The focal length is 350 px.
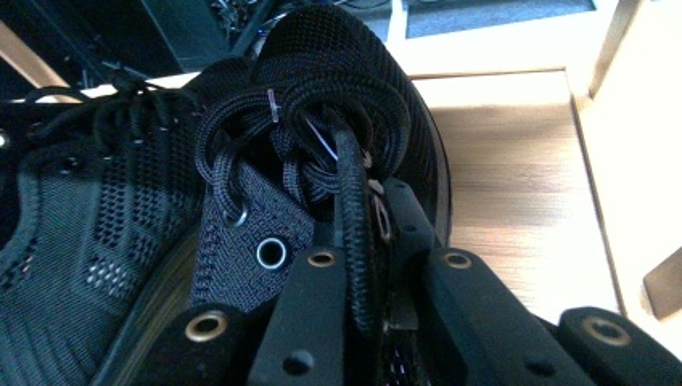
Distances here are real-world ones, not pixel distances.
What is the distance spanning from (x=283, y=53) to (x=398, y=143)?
2.46 inches

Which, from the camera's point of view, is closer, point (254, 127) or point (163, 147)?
point (254, 127)

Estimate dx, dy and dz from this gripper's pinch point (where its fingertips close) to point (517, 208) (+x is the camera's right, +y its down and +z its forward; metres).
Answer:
(0.088, 0.000, 0.077)

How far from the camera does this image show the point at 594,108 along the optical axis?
21.1 cm

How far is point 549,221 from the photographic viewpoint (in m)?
0.181

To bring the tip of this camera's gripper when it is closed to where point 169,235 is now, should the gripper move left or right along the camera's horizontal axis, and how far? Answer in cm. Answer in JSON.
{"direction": "left", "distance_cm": 9.3}

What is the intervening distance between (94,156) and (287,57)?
111 mm

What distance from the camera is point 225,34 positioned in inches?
58.43

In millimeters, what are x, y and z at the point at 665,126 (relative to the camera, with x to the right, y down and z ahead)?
(182, -38, 194)

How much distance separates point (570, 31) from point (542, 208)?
16.1 cm

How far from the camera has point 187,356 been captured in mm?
52

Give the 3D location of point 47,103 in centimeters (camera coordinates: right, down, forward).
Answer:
(-14.7, -4.5, 17.4)

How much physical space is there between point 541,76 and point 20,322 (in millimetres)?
312

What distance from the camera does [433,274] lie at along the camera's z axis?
73 mm

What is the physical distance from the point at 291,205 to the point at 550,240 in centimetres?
14.1

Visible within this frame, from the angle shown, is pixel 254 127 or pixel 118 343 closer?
pixel 254 127

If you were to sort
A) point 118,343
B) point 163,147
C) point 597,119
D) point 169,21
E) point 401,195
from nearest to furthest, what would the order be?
point 401,195 < point 118,343 < point 163,147 < point 597,119 < point 169,21

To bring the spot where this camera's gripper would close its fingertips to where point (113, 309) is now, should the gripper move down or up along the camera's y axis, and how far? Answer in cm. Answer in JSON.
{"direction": "down", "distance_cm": 4.1}

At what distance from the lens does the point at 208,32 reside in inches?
55.90

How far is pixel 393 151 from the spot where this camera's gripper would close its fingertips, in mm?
24

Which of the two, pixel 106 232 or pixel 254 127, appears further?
pixel 106 232

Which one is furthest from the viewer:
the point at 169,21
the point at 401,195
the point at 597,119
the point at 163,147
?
the point at 169,21

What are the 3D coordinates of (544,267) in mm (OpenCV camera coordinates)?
(100, 36, 169)

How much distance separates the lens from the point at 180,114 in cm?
19.3

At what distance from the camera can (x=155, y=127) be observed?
0.608 ft

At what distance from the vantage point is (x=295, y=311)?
6.1cm

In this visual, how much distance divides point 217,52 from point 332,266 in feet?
5.348
